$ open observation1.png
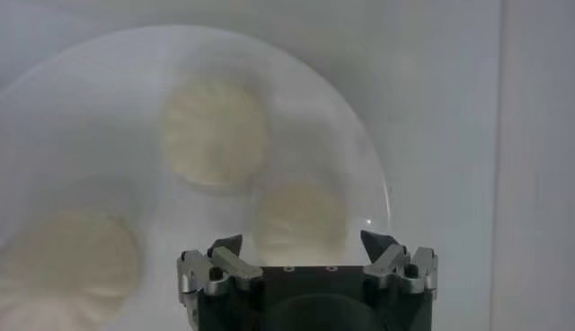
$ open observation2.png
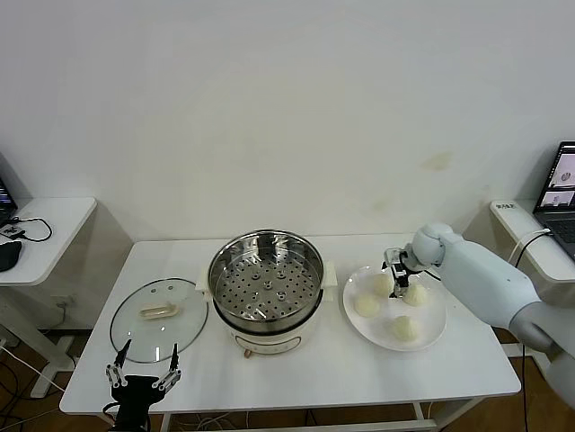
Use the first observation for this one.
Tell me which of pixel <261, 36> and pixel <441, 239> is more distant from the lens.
pixel <441, 239>
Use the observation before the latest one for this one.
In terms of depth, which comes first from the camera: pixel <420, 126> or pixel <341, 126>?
pixel <341, 126>
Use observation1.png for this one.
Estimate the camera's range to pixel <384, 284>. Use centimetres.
about 14.9 cm
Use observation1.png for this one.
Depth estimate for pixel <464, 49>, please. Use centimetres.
about 31.9 cm
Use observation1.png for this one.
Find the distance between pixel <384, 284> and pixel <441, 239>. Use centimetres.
about 19.4 cm
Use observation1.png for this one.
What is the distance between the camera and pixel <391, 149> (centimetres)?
about 28.8 cm
